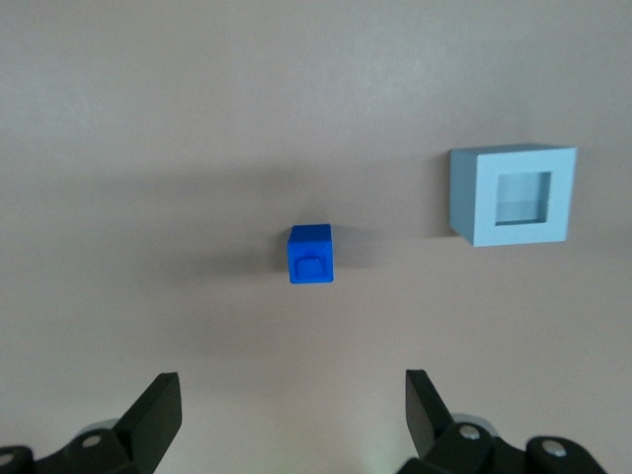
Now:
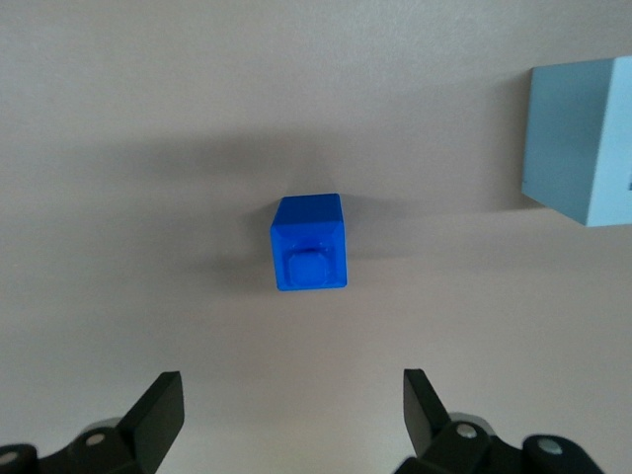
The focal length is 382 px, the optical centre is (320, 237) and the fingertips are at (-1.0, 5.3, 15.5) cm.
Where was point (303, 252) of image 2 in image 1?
[307, 259]
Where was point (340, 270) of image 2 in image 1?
[329, 270]
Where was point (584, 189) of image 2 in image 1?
[471, 224]
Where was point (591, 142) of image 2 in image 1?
[472, 198]
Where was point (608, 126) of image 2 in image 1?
[479, 190]
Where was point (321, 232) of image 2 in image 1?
[318, 247]
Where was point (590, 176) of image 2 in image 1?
[473, 216]
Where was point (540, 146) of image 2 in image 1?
[455, 198]
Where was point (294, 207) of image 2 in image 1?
[301, 232]
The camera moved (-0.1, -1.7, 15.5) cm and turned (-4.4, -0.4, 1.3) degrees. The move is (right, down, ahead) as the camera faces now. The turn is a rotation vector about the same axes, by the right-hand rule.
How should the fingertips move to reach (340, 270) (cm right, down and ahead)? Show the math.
In image 1: (329, 270)
Lens distortion: small
With the camera's turn undone = (329, 270) rotated by (4.4, 0.4, -1.3) degrees = (332, 240)
Shift in y = 240 − 270 = -30 px
Pixels from centre = 240 − 237 = 3 px
Depth = (focal length × move down − pixels from centre × move ahead) ÷ shift = (382 × (-1.7) − 3 × 15.5) ÷ (-30) = (-649.4 − 46.5) ÷ (-30) = -695.9 ÷ (-30) = 23.2 cm
Right of the camera = (x − centre x) × depth ÷ focal length = (340 − 320) × 23.2 ÷ 382 = 1.2 cm
Down from the camera = (y − centre y) × depth ÷ focal length = (270 − 237) × 23.2 ÷ 382 = 2.0 cm
Offset = (right, down, depth) − fingertips = (1.2, 2.0, 23.2) − (-1.0, 5.3, 15.5) = (2.2, -3.3, 7.7) cm
Would the fingertips close on that exact spot? no
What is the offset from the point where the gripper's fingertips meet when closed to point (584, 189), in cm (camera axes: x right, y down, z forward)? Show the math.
In image 1: (471, 224)
Lens distortion: small
With the camera's turn undone = (471, 224) rotated by (4.4, 0.4, -1.3) degrees = (474, 191)
Shift in x = 474 − 584 = -110 px
Pixels from centre = 474 − 320 = 154 px
Depth = (focal length × move right − pixels from centre × move ahead) ÷ shift = (382 × (-0.1) − 154 × 15.5) ÷ (-110) = (-38.2 − 2387) ÷ (-110) = -2425.2 ÷ (-110) = 22.0 cm
Right of the camera ≈ 15.4 cm
Down from the camera ≈ -2.8 cm
Offset = (right, down, depth) − fingertips = (15.4, -2.8, 22.0) − (-1.0, 5.3, 15.5) = (16.4, -8.1, 6.5) cm
Would the fingertips close on that exact spot? no
